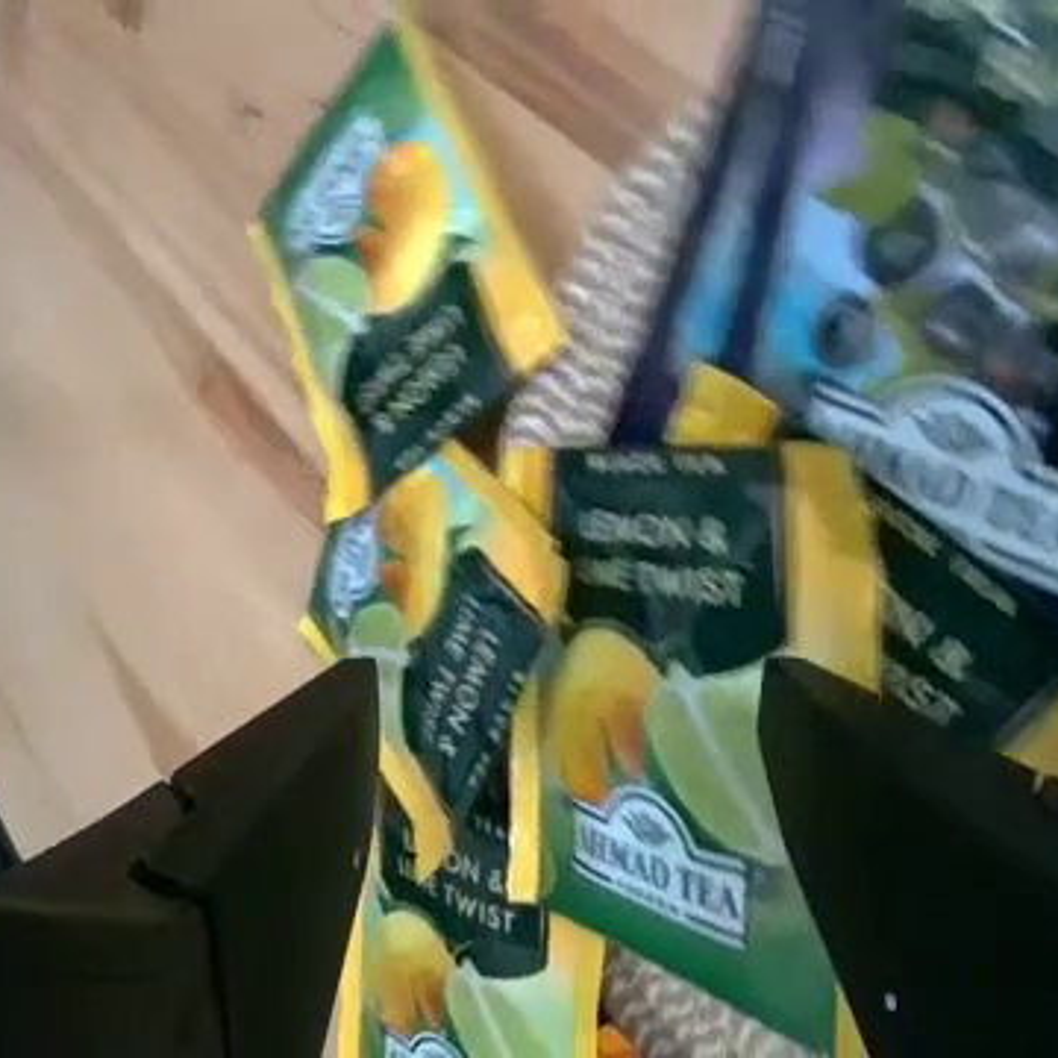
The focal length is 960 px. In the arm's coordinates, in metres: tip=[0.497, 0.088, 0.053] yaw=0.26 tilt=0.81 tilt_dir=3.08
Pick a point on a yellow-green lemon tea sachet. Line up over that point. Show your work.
Yellow-green lemon tea sachet: pixel (409, 295)
Spot straight below the gripper: (720, 649)
Offset right in the image ≈ -0.071 m
Offset up in the image ≈ 0.053 m
Image right, in the arm's axes = (cos(yaw), sin(yaw)) = (cos(0.26), sin(0.26)) = (0.966, 0.257)
Image up, in the arm's axes = (-sin(yaw), cos(yaw)) = (-0.257, 0.966)
Move = offset right × image right + offset up × image up = -0.071 × (0.966, 0.257) + 0.053 × (-0.257, 0.966) = (-0.082, 0.033) m
Goal = tip + move = (0.497, 0.088) + (-0.082, 0.033) = (0.415, 0.121) m
Distance to move = √((-0.082)² + 0.033²) = 0.088 m
Lined up before moving (within 0.02 m)? 0.088 ≥ 0.02, so no
